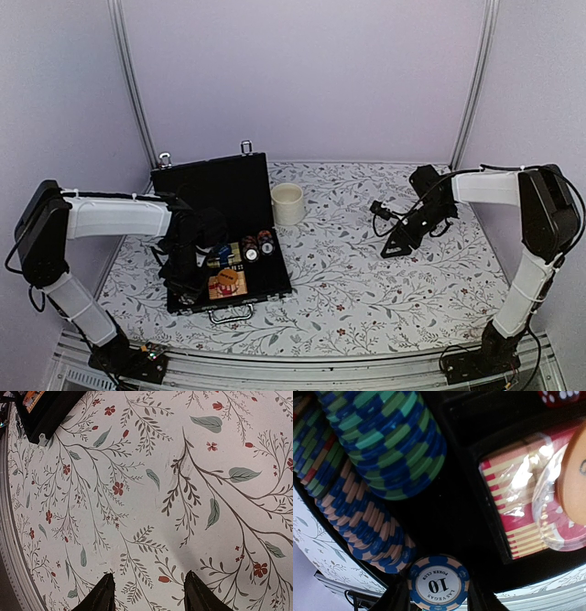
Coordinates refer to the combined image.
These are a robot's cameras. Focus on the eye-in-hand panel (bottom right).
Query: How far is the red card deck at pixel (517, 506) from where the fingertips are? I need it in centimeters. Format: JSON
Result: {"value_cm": 6.7}
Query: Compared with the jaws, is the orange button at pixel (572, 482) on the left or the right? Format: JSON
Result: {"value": "right"}
